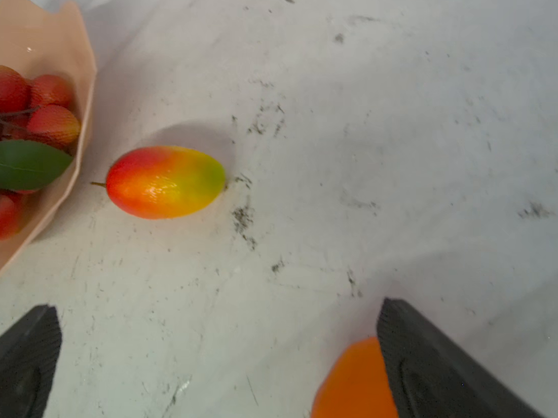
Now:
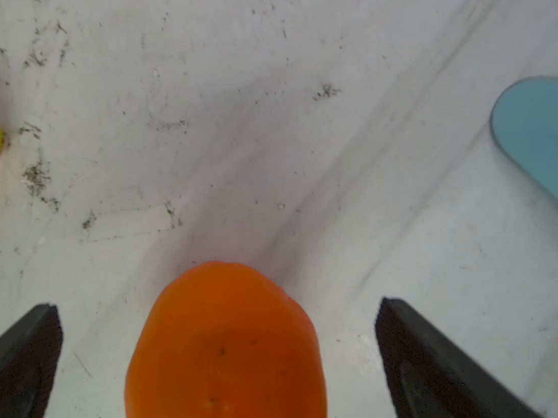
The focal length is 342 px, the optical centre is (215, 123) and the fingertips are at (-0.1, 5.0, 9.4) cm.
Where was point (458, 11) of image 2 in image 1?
out of view
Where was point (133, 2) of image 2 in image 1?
[342, 98]
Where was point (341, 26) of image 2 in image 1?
out of view
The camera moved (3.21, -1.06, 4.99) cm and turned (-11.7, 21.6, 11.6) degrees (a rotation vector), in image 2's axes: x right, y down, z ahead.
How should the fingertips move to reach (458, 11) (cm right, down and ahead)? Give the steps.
Same point in image 1: out of view, so can't triangulate
Depth by eye ≈ 17.5 cm
Right of the camera ≈ 12.5 cm
Down from the camera ≈ -5.4 cm
From the fingertips = (right, down, depth) − fingertips = (12.5, -5.4, 17.5) − (-0.1, 5.0, 9.4) = (12.6, -10.4, 8.1) cm
Between the fingers? no
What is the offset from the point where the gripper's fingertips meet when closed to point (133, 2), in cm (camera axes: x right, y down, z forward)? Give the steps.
Same point in image 1: (342, 98)
Lens distortion: small
With the camera's turn undone = (342, 98) rotated by (11.7, -21.6, -11.6) degrees = (196, 17)
Shift in x = 196 − 133 = 63 px
Pixels from centre = 196 − 215 = -19 px
Depth = (focal length × move right − pixels from centre × move ahead) ÷ shift = (342 × 3.21 − (-19) × 4.99) ÷ 63 = (1097.82 − (-94.81)) ÷ 63 = 1192.63 ÷ 63 = 18.9 cm
Right of the camera ≈ -4.5 cm
Down from the camera ≈ -6.3 cm
From the fingertips = (right, down, depth) − fingertips = (-4.5, -6.3, 18.9) − (-0.1, 5.0, 9.4) = (-4.4, -11.3, 9.5) cm
Between the fingers? no
